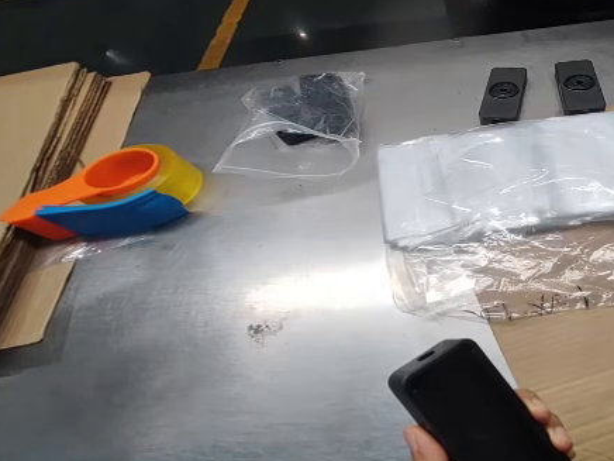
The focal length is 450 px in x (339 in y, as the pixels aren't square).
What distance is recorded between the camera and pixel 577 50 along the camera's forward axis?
503 millimetres

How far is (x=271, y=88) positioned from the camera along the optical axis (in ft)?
2.08

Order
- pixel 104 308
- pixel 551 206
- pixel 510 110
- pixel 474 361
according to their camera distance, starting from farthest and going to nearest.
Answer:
pixel 104 308
pixel 510 110
pixel 551 206
pixel 474 361

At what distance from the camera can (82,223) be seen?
0.60 m

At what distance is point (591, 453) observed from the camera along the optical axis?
0.28m

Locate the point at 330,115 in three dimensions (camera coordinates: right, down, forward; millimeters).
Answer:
(26, -170, 520)

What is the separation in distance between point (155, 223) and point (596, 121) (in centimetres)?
50.7

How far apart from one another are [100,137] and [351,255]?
18.31 inches

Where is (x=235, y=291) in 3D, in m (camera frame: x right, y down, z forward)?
(-0.061, 0.079, 0.504)

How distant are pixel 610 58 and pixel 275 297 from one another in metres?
0.56

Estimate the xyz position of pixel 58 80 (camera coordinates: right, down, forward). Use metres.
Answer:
(-0.330, -0.289, 0.800)

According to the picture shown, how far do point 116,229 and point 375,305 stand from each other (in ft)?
1.05

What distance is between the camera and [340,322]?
0.43 metres

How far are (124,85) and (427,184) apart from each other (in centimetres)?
56.7

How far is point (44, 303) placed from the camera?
596mm

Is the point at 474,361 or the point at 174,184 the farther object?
the point at 174,184

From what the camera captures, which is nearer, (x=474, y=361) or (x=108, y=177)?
(x=474, y=361)

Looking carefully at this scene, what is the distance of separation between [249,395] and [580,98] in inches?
20.04

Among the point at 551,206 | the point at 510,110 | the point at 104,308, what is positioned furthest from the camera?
the point at 104,308

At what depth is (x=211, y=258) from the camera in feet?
1.78

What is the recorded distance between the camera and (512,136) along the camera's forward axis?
43.0 cm

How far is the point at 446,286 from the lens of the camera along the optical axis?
1.314 ft

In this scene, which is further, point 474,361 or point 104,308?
point 104,308
